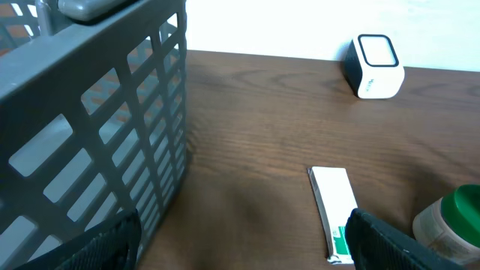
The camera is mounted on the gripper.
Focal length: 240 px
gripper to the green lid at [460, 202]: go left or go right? right
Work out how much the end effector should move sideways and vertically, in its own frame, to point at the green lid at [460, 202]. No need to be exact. 9 inches to the right and 4 inches down
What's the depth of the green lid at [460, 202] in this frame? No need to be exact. 10 inches
